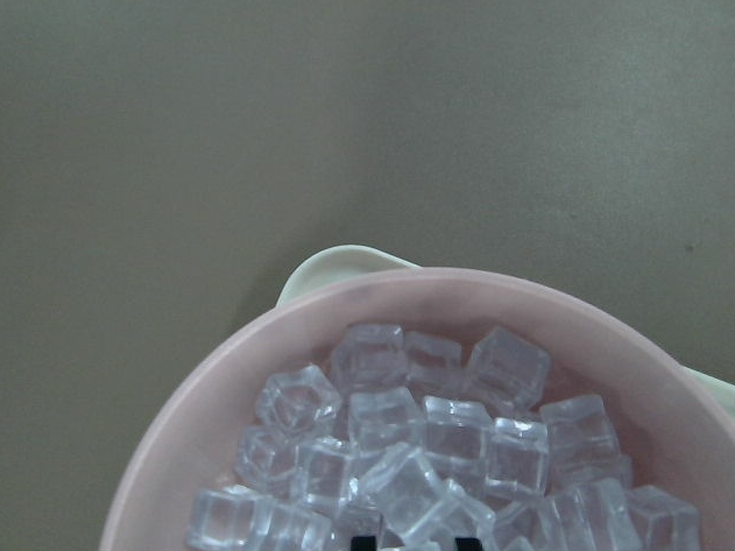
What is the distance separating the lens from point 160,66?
1.002 feet

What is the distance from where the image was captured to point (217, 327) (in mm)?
275

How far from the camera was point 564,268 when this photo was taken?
0.262 meters

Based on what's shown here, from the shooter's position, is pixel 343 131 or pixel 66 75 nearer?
pixel 343 131

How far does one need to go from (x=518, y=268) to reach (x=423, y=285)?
11.0 cm

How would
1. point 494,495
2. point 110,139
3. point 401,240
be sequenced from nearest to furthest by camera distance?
point 494,495, point 401,240, point 110,139

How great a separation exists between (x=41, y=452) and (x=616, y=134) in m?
0.333

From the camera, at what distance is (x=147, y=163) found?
296mm

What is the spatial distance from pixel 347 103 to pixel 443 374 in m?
0.161

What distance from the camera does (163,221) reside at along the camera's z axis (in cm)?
28.9

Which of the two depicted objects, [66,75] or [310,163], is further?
[66,75]

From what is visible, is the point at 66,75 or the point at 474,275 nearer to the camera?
the point at 474,275

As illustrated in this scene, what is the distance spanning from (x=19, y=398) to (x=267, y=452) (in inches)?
6.41

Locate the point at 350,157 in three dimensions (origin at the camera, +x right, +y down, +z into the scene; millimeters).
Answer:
(-9, -62, 284)

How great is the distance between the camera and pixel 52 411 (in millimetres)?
277

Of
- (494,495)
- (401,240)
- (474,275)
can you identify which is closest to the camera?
(474,275)

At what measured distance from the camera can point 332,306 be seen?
0.586ft

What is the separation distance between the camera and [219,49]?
0.303 m

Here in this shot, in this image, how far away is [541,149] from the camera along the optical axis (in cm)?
27.3

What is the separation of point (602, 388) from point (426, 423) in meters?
0.063

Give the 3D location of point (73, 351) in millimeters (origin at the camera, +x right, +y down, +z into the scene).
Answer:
(-153, 40, 281)

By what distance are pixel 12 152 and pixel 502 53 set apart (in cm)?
27.9

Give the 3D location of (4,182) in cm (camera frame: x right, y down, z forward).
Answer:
(-20.5, -5.3, 30.3)
